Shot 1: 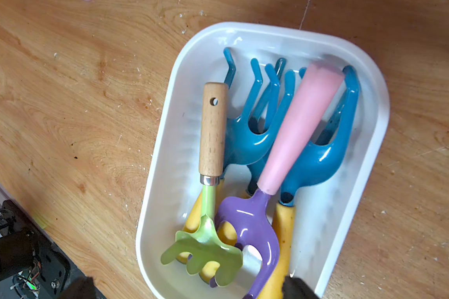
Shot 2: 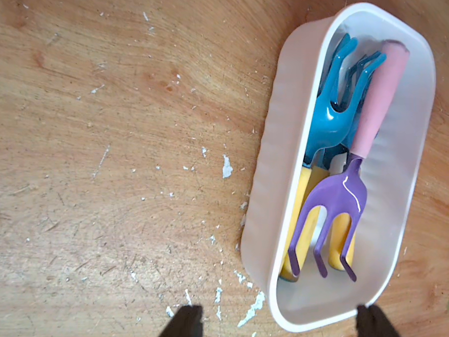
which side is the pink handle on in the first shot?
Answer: right
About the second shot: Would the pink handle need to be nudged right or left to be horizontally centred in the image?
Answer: left
